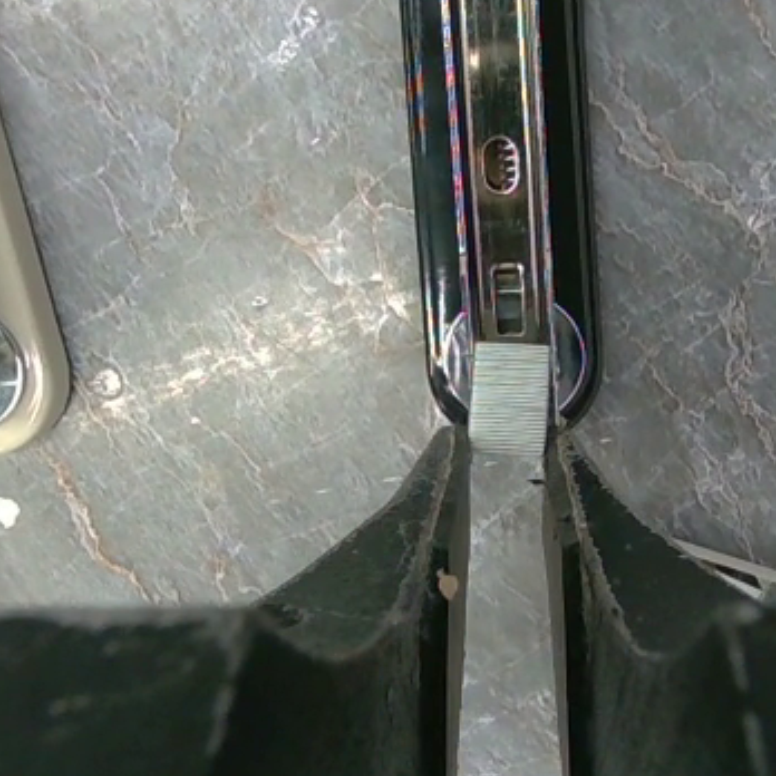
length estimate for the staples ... 2 cm
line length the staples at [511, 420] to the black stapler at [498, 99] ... 5 cm
